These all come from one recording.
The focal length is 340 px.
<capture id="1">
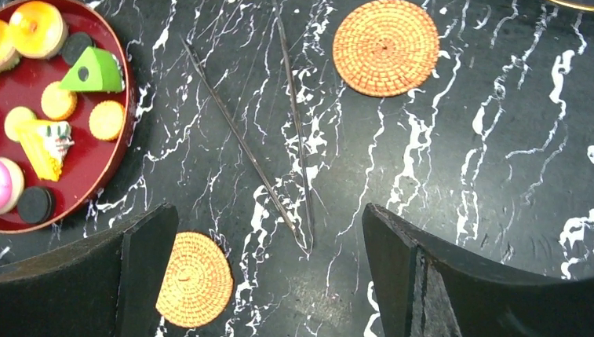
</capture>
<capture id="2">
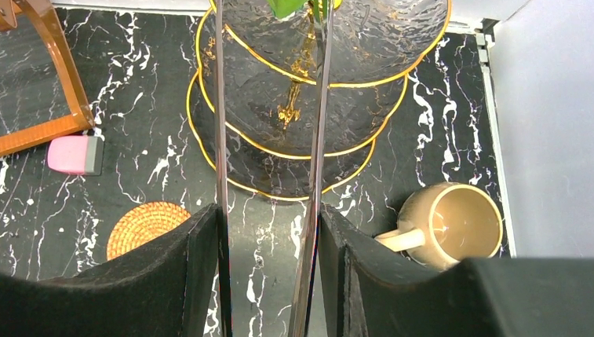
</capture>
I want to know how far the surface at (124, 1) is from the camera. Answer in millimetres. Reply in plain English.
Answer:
Close to 443 mm.
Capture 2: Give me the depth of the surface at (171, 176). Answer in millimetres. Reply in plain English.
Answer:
Depth: 408 mm.
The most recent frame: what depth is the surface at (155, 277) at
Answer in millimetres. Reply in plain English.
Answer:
Roughly 71 mm.
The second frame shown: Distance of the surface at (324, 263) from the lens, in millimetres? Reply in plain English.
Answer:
The camera is 118 mm from the surface at (324, 263).
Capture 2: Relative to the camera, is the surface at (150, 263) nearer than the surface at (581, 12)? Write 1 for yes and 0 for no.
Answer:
1
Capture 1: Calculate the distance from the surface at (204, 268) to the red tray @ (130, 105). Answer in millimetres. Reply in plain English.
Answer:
204 mm
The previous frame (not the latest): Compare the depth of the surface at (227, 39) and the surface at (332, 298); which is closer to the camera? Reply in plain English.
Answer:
That would be the surface at (332, 298).
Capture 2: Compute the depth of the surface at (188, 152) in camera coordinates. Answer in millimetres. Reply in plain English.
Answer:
418 mm from the camera.
